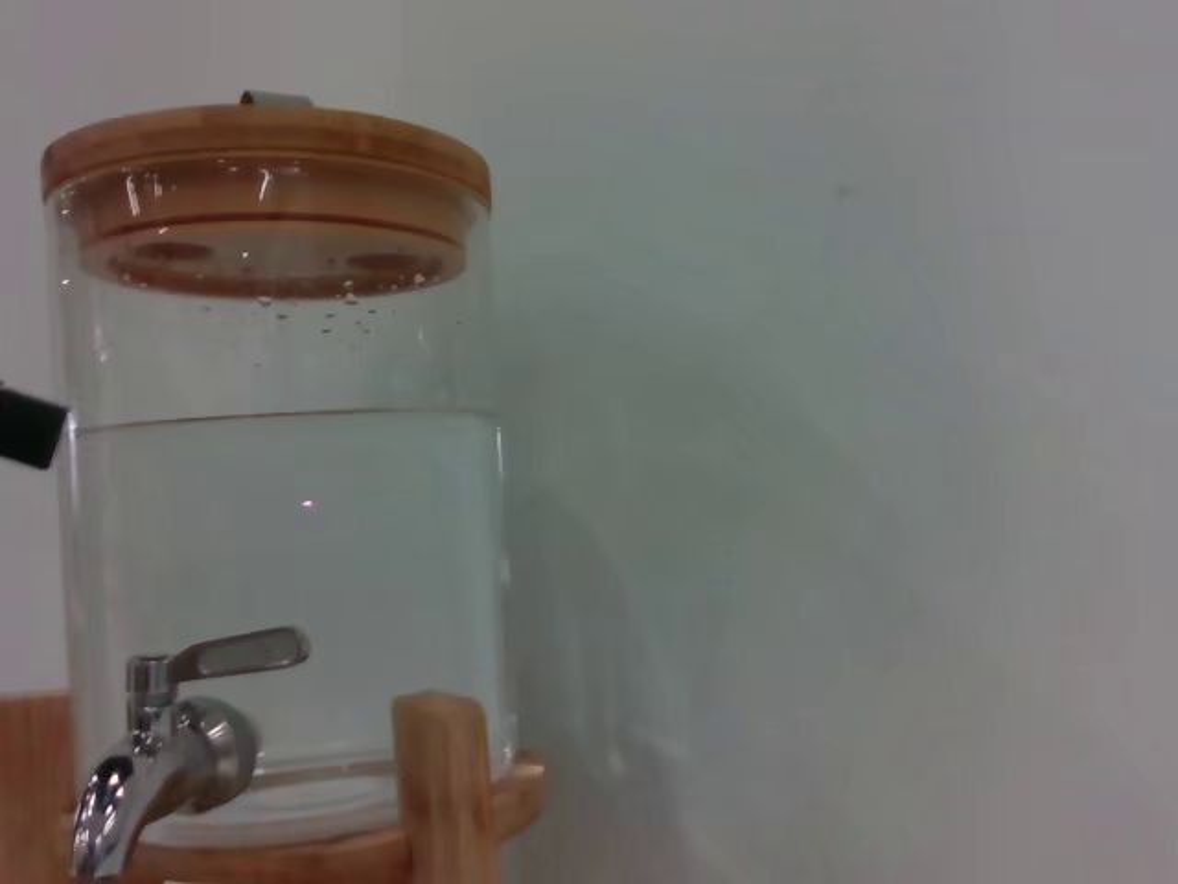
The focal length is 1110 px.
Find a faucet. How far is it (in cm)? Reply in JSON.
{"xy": [186, 756], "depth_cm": 31.7}
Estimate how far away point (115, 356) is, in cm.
35.2
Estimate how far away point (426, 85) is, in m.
0.537
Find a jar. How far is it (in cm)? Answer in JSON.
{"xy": [271, 323], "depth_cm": 34.9}
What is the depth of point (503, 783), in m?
0.373
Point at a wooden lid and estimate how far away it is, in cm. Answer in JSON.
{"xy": [214, 129], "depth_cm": 33.4}
